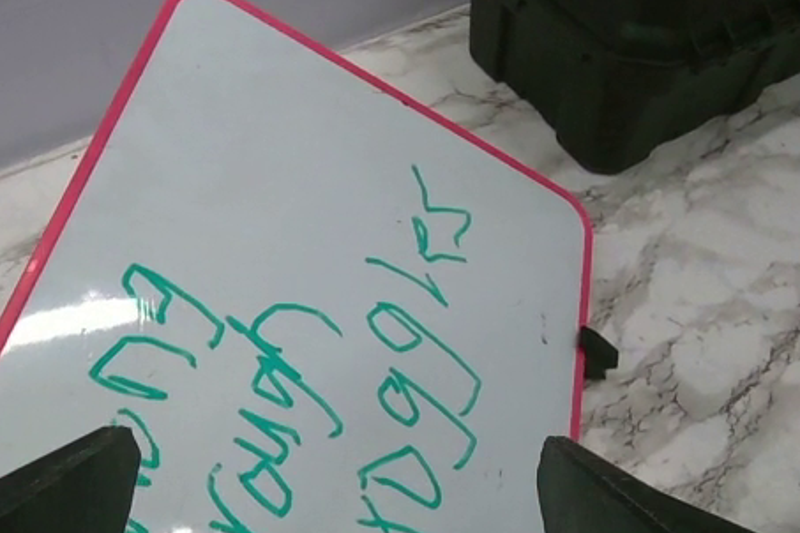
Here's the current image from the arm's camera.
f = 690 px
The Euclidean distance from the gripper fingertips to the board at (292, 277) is 187 mm.
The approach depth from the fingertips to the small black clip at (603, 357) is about 178 mm.
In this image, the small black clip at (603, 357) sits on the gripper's right.
